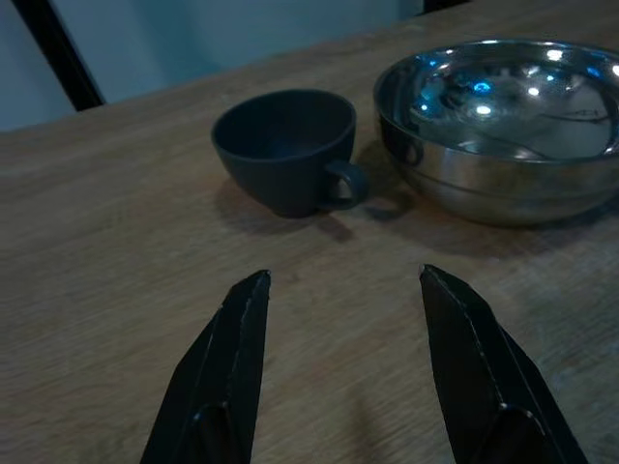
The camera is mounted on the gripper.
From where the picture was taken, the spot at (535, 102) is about 29.6 centimetres away.
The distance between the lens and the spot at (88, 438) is 18.5 centimetres.
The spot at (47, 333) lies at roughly 23.8 centimetres from the camera.
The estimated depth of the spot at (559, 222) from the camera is 24.7 centimetres.
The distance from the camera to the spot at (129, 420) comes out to 18.9 centimetres.
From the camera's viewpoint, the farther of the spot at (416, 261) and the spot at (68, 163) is the spot at (68, 163).
